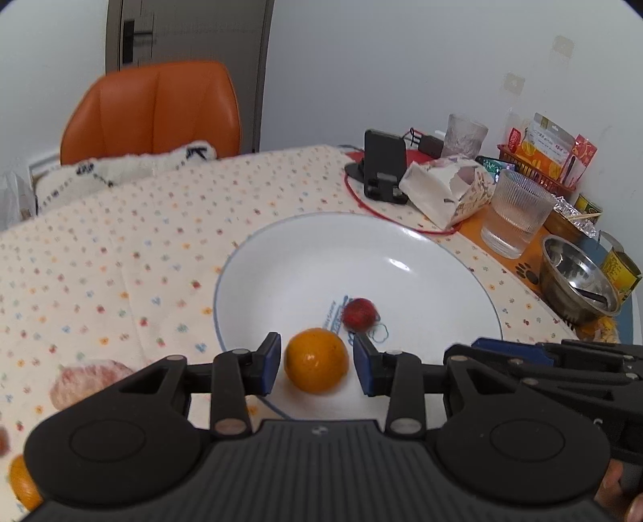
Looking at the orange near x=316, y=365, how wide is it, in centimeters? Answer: 3.6 cm
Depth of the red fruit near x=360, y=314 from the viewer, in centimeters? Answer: 20.9 cm
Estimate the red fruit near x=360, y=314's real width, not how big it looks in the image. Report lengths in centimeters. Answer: 2.6 cm
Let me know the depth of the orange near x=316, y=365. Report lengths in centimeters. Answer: 15.2 cm
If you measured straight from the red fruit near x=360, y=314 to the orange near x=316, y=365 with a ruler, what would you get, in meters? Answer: 0.068 m
